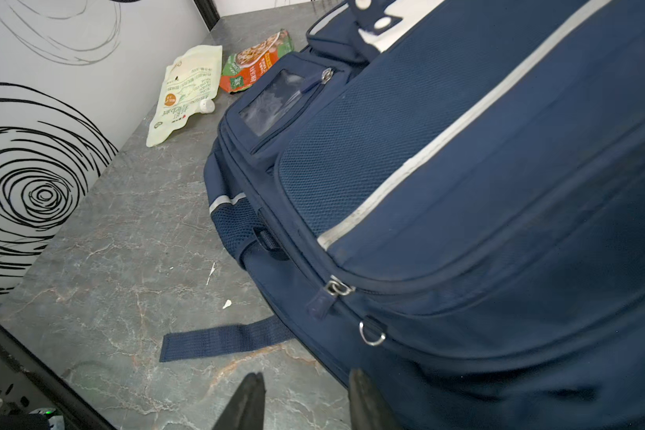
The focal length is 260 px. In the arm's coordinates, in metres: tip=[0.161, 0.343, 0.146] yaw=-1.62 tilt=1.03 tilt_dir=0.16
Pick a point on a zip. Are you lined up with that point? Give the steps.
Zip: pixel (328, 72)
Where the gripper would land, going straight down: (361, 390)
Error right in the picture ~ 0.012 m (as if seen from straight overhead; perspective puts the point's pixel left of the landing spot)
Error up in the picture ~ 0.246 m
Picture right, in the arm's axes = (cos(yaw), sin(yaw)) = (cos(-1.62), sin(-1.62)) = (-0.049, -0.999)
Picture up, in the arm's axes = (-sin(yaw), cos(yaw)) = (0.999, -0.049)
Move = error right * picture right + error up * picture up = 0.012 * (-0.049, -0.999) + 0.246 * (0.999, -0.049) = (0.245, -0.024) m
Target = tip + move = (0.161, 0.343) + (0.245, -0.024) = (0.406, 0.319) m
Distance to move = sqrt(0.245**2 + (-0.024)**2) = 0.246 m
Lined up (within 0.02 m)? 0.246 >= 0.02, so no
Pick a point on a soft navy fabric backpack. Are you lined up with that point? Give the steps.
Soft navy fabric backpack: pixel (448, 169)
Where the gripper would land, going straight down: (361, 390)
Error right in the picture ~ 0.070 m
Error up in the picture ~ 0.080 m
Picture right, in the arm's axes = (cos(yaw), sin(yaw)) = (cos(-1.62), sin(-1.62)) = (-0.049, -0.999)
Picture up, in the arm's axes = (-sin(yaw), cos(yaw)) = (0.999, -0.049)
Move = error right * picture right + error up * picture up = 0.070 * (-0.049, -0.999) + 0.080 * (0.999, -0.049) = (0.076, -0.074) m
Target = tip + move = (0.161, 0.343) + (0.076, -0.074) = (0.237, 0.269) m
Distance to move = sqrt(0.076**2 + (-0.074)**2) = 0.106 m
Lined up (within 0.02 m)? 0.106 >= 0.02, so no
